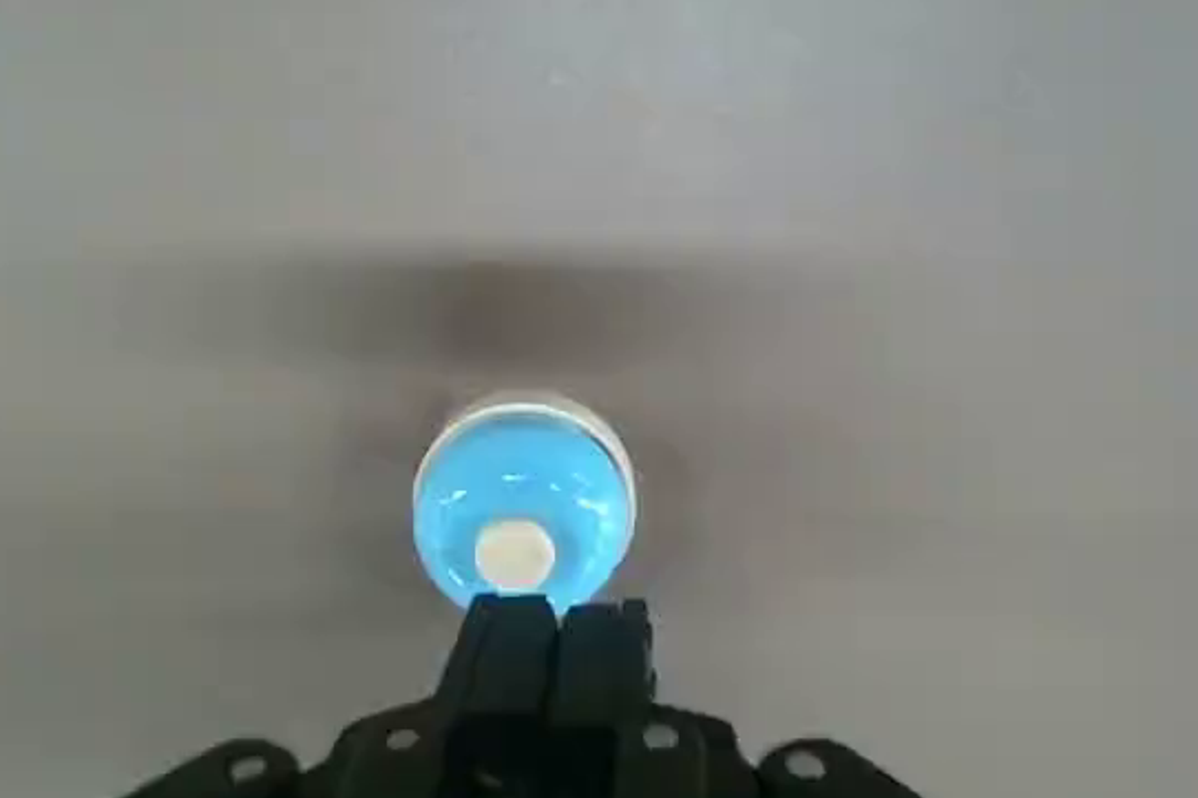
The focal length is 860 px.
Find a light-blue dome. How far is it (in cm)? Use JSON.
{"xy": [522, 505], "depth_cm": 21.7}
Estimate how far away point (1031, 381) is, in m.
0.246
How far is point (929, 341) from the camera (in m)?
0.243
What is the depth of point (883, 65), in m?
0.225
